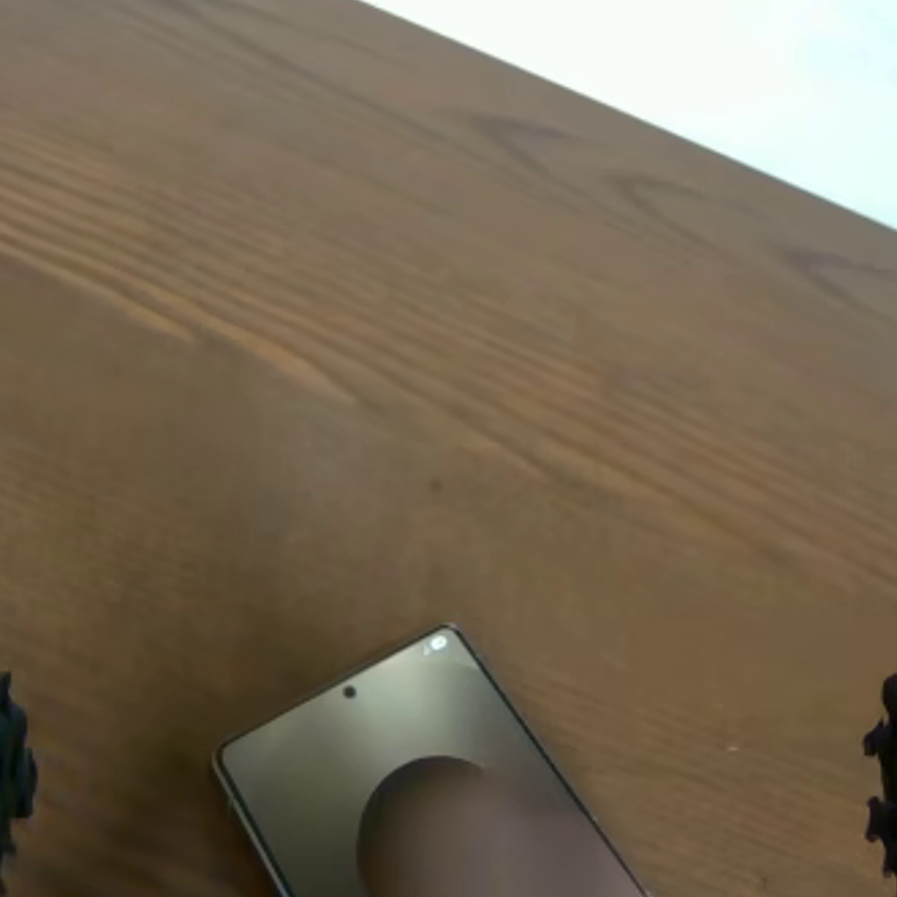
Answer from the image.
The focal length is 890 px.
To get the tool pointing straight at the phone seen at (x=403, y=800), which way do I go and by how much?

Left by 1.6cm, then down by 11.4cm.

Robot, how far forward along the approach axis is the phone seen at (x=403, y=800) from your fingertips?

Approximately 8.6cm.

